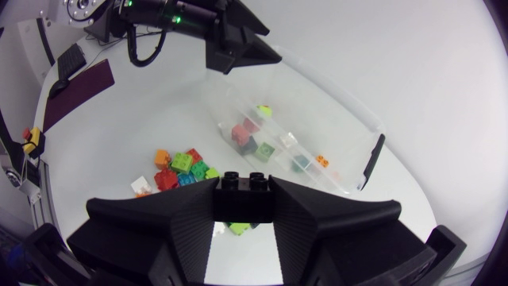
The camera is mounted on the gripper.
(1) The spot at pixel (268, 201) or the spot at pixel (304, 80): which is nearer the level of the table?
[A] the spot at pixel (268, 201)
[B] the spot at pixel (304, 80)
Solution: B
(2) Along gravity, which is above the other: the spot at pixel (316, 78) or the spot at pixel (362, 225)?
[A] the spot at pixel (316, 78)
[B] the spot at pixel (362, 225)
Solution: B
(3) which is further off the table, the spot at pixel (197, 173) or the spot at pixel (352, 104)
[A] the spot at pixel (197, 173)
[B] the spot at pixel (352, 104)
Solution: B
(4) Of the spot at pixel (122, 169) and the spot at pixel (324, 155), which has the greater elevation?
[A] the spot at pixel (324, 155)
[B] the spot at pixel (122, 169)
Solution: A
